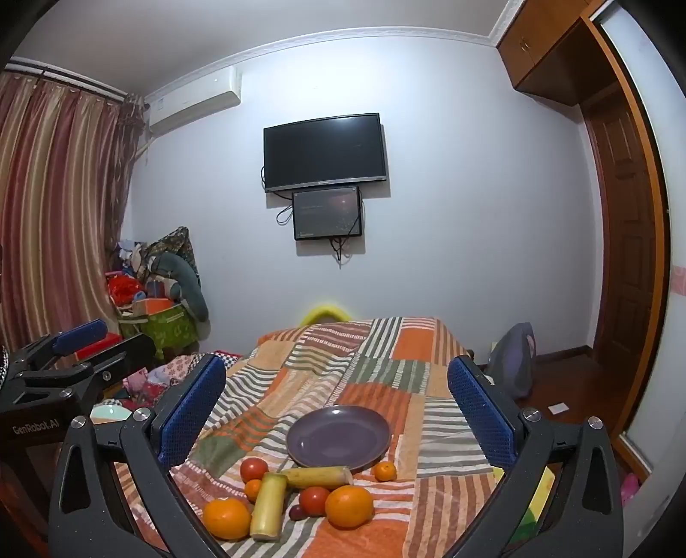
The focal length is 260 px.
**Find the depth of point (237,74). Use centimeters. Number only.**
138.2

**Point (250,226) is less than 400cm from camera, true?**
yes

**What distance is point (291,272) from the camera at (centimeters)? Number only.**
161.9

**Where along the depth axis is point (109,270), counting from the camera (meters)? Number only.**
1.518

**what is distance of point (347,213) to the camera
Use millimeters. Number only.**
1438

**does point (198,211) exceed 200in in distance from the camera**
no

